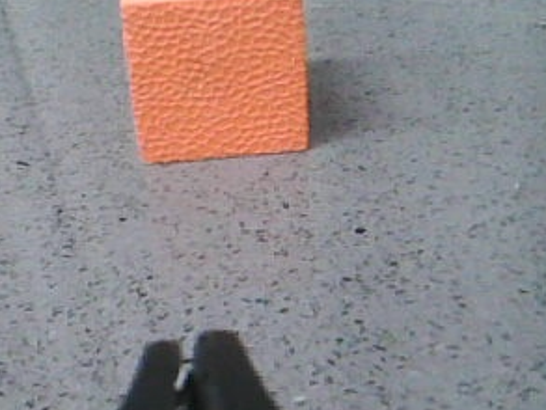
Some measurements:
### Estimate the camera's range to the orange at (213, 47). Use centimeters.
Somewhere near 29.6 cm.

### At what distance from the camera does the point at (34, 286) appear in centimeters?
Roughly 26.1 cm from the viewpoint.

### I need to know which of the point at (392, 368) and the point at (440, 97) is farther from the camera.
The point at (440, 97), I'd say.

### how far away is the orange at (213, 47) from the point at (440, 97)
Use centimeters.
Approximately 10.0 cm.

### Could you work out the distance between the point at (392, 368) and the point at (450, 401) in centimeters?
About 1.6 cm, straight-line.

